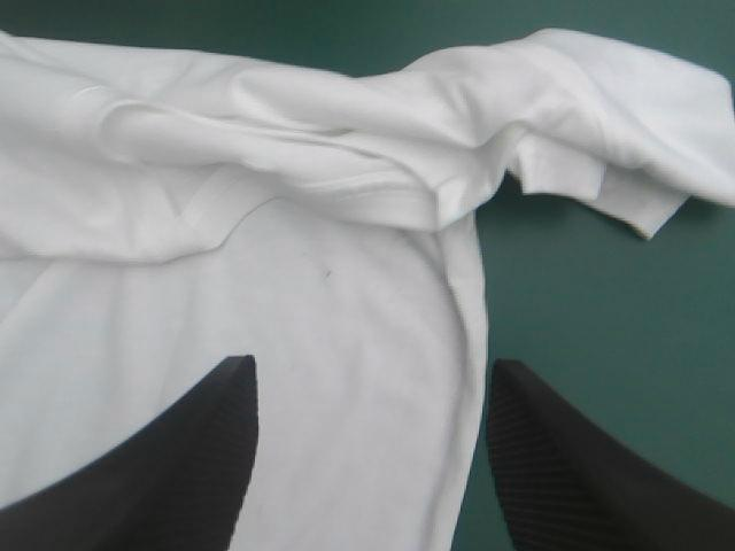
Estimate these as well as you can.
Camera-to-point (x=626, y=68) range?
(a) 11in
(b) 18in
a
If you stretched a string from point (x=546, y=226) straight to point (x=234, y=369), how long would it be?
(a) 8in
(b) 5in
a
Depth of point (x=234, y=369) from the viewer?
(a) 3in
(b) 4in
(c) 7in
b
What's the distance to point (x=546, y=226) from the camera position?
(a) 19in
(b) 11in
b
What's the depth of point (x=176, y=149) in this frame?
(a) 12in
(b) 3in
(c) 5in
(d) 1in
a
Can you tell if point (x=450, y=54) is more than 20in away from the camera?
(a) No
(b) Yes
a
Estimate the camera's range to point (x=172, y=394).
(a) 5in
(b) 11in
b
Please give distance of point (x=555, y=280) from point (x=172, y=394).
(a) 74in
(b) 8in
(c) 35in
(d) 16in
b
